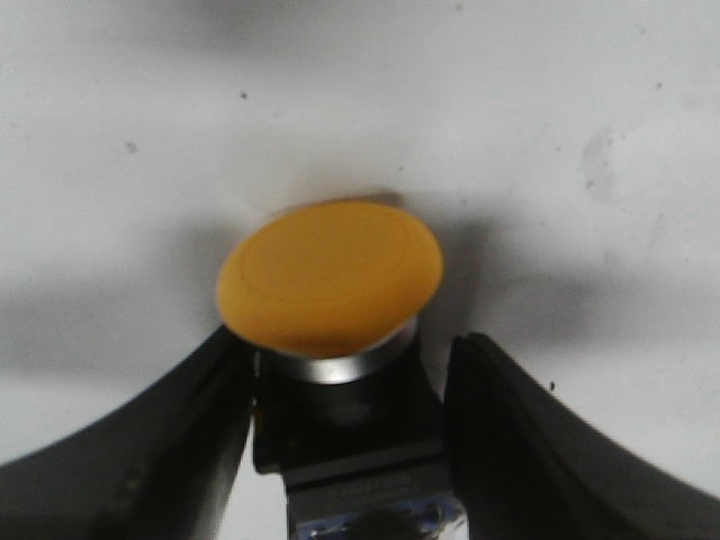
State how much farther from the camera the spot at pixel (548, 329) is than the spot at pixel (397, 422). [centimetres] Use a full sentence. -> The depth offset of the spot at pixel (548, 329) relative to the spot at pixel (397, 422) is 2.5 cm.
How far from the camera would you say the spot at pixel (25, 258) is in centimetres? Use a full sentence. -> The spot at pixel (25, 258) sits 10.9 cm from the camera.
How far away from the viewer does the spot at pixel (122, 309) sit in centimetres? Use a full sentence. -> The z-distance from the camera to the spot at pixel (122, 309) is 11.8 cm.
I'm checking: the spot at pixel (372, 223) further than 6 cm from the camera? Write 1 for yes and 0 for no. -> 1
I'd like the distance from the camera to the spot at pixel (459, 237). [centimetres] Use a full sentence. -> The camera sees the spot at pixel (459, 237) at a depth of 12.0 cm.
